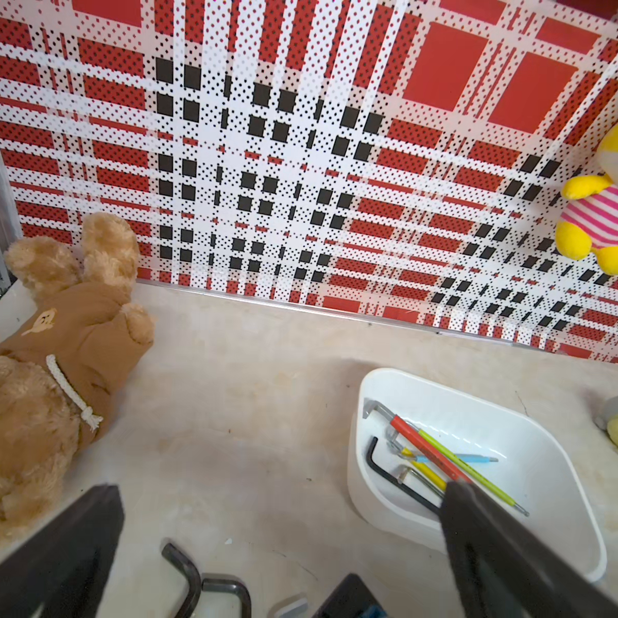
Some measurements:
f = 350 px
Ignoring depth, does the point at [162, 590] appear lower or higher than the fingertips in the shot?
Lower.

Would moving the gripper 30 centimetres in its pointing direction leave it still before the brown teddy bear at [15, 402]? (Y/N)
N.

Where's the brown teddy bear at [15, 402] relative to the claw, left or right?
Left.

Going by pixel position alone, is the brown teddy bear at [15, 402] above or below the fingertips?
Above.

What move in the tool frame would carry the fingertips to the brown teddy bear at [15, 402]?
Left by 20.5 centimetres, then down by 9.7 centimetres, then forward by 14.7 centimetres.

